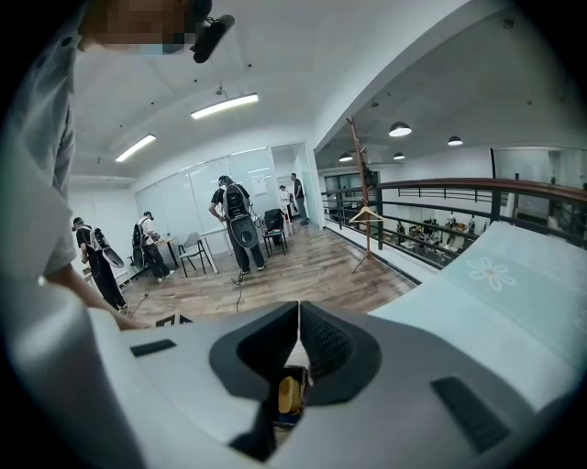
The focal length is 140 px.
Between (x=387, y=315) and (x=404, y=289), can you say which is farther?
(x=404, y=289)

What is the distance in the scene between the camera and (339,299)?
1200 millimetres

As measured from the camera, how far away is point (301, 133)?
3.007 metres

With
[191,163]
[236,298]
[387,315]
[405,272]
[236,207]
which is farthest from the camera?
[191,163]

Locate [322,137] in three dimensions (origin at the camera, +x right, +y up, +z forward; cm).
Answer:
(50.2, 202.1, 257.8)

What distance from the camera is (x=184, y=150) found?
252.8 centimetres

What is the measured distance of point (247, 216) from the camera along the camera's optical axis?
1831 mm

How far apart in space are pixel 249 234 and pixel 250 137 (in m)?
2.501

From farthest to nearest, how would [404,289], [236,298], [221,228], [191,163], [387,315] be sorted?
[191,163] > [221,228] > [236,298] > [404,289] > [387,315]

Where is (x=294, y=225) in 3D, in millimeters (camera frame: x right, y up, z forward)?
(-130, 242, 4716)

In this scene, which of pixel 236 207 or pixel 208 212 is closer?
pixel 236 207

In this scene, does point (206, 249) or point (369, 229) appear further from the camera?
point (206, 249)

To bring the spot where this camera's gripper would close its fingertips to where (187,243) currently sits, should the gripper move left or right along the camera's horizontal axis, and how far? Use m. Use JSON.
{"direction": "left", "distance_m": 2.238}

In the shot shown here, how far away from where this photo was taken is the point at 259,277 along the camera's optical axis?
1887mm

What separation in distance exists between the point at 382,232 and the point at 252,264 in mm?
2126

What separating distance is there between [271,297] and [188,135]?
4.052 meters

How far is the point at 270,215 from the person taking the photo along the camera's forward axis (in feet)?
8.714

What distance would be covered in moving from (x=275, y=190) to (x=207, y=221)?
1857 millimetres

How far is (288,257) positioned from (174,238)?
276.1cm

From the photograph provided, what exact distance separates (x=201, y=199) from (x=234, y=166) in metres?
1.142

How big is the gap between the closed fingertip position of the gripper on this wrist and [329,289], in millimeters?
1427

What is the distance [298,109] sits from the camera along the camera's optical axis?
2.755 m

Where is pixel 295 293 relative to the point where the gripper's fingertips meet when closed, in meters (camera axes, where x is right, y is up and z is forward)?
(-0.025, -0.607, 1.319)

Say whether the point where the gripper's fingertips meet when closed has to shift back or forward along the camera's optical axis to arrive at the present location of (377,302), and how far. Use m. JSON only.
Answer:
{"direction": "forward", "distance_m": 0.942}

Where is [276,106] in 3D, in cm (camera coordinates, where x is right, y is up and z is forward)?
(-53.2, 303.2, 261.3)

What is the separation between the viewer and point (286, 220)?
11.949 ft

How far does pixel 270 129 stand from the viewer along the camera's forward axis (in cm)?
283.2
